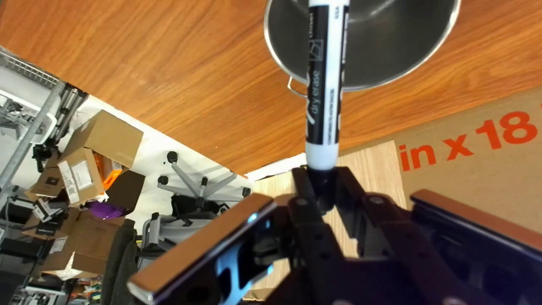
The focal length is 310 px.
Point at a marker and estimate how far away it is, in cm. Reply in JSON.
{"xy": [316, 151], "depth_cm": 15.1}
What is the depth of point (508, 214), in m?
0.258
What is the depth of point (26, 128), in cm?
139.5
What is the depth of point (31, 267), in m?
2.910
